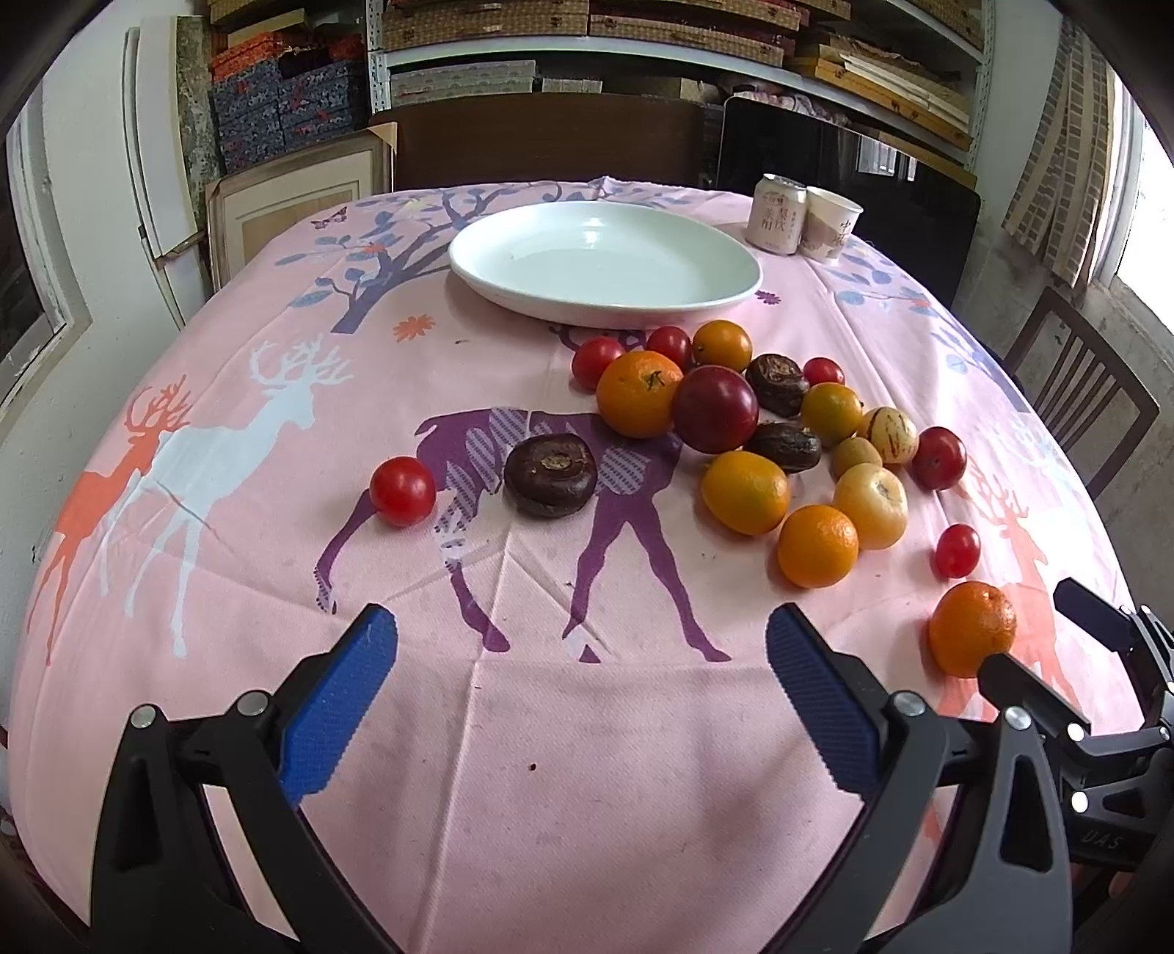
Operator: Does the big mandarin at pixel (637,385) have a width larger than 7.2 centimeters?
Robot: no
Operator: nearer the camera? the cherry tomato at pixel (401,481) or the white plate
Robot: cherry tomato
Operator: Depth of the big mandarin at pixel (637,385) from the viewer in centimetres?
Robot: 20.9
